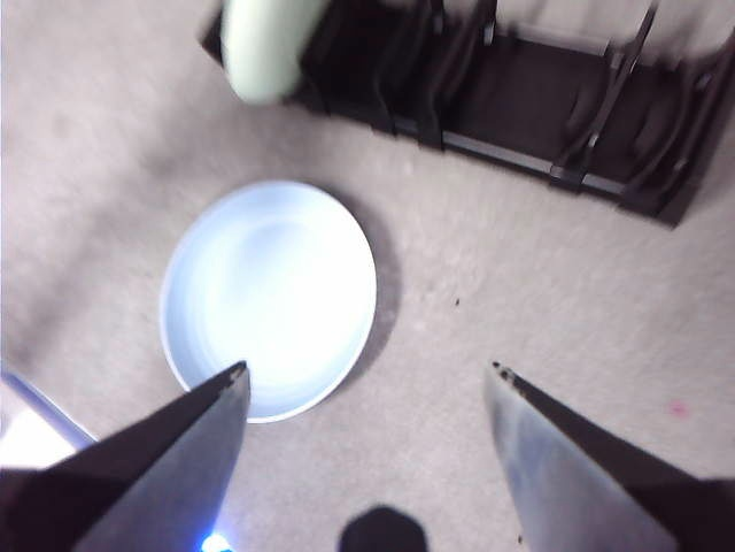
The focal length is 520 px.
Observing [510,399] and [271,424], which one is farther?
[271,424]

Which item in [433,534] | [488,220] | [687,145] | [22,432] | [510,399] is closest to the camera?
[510,399]

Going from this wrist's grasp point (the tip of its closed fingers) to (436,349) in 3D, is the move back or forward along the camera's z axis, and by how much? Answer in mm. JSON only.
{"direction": "forward", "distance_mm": 262}

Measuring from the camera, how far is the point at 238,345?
452 mm

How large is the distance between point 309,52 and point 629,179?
0.259 m

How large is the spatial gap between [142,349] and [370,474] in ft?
0.803

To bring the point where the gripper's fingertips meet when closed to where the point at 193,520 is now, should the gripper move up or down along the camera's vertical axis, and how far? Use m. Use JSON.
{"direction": "down", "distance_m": 0.020}

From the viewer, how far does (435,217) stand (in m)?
0.420

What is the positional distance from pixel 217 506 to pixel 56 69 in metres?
0.674

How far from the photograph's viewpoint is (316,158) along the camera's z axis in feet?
1.548

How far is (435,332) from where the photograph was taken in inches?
15.70

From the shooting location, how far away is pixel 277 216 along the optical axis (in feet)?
1.496

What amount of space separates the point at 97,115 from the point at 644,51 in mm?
540

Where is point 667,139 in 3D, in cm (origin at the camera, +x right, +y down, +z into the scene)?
(19.6, -9.1, 35.1)

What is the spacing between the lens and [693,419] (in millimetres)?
332

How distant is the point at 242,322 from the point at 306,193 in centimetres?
12.6

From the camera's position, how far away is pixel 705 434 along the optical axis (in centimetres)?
32.8

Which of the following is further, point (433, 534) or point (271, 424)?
point (271, 424)

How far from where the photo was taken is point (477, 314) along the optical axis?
39.1 cm

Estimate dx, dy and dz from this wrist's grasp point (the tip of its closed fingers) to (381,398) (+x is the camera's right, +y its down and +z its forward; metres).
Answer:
(0.004, 0.070, 0.267)

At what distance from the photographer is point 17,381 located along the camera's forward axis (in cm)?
52.4

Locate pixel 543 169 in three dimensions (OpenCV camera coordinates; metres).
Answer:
(0.122, -0.076, 0.379)

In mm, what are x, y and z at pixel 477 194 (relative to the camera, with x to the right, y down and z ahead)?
(80, -63, 413)

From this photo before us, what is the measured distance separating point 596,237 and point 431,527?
23.9 centimetres

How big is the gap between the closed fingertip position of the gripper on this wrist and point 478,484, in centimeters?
27.0

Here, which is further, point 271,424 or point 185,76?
point 185,76

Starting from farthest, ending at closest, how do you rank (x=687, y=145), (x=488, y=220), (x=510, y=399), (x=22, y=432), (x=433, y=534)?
(x=22, y=432)
(x=488, y=220)
(x=433, y=534)
(x=687, y=145)
(x=510, y=399)
